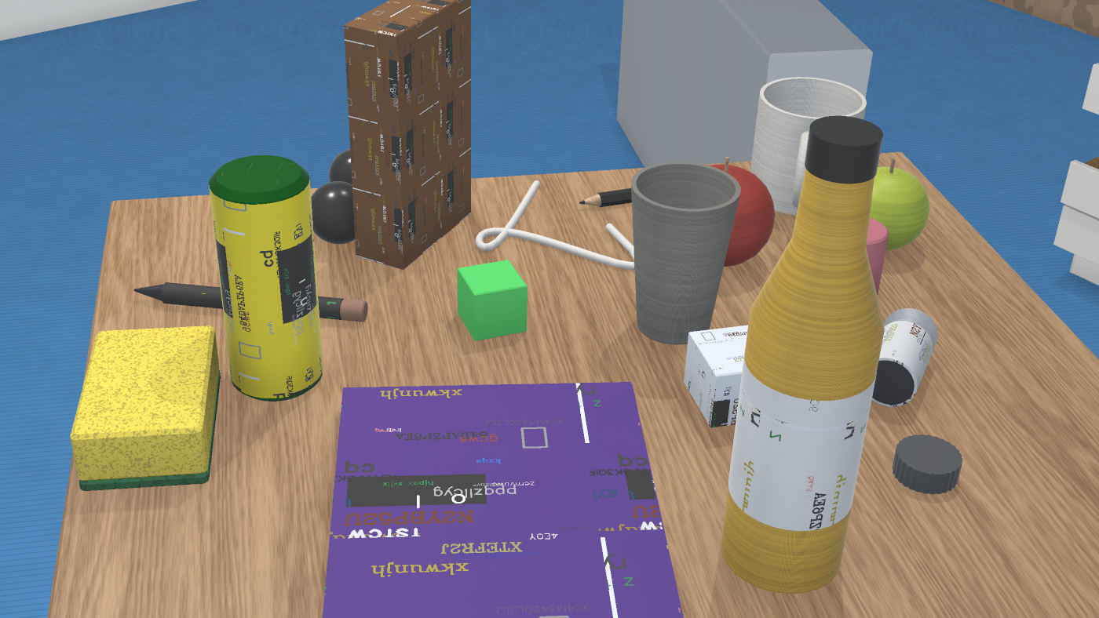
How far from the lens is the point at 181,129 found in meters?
2.787

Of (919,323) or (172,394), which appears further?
(919,323)

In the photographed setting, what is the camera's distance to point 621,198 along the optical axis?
3.283 ft

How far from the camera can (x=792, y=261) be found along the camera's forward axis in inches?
23.38

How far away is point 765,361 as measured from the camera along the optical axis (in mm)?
609

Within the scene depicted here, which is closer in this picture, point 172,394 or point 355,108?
point 172,394

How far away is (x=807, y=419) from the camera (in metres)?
0.610

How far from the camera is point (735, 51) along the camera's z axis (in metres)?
2.099

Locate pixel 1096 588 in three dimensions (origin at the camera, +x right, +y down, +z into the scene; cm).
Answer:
(26.8, 13.7, 67.5)

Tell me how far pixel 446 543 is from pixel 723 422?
190mm

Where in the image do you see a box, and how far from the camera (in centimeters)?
(409, 125), 87.3 centimeters

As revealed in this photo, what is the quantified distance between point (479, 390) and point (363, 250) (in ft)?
0.619

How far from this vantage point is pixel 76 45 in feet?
10.352

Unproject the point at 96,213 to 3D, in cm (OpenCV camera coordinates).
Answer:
(-81.5, -17.1, 247.2)

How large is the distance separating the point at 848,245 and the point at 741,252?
324 mm

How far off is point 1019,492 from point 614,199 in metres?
0.377

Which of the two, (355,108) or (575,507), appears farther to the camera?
(355,108)

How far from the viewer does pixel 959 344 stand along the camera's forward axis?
2.819 ft
